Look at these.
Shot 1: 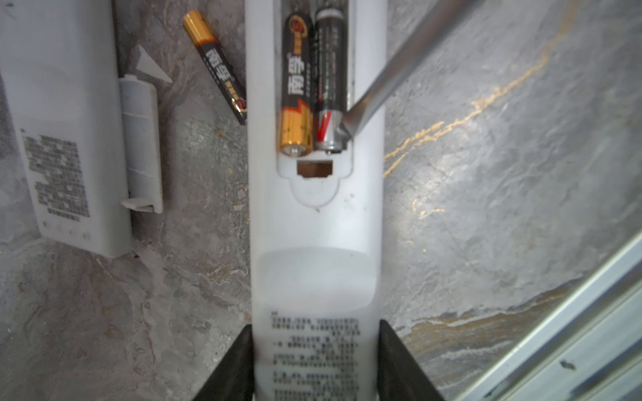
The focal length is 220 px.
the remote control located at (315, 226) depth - 7.4 centimetres
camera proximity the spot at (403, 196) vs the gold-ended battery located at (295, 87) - The gold-ended battery located at (295, 87)
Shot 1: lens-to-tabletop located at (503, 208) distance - 10.0 centimetres
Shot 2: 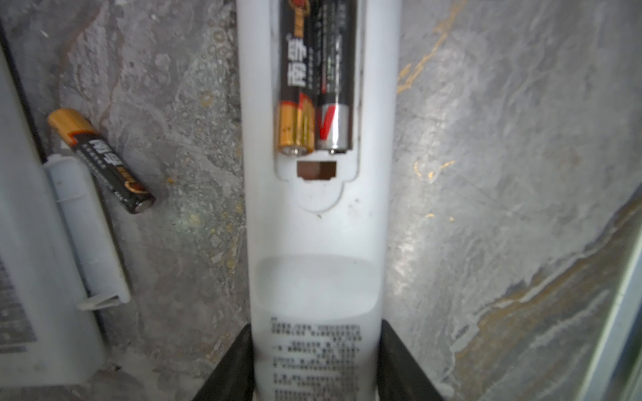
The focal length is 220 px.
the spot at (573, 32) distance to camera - 7.5 centimetres
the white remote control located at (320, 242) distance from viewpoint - 7.1 centimetres
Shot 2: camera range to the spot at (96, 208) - 9.2 centimetres
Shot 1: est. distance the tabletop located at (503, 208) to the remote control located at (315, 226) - 8.8 centimetres
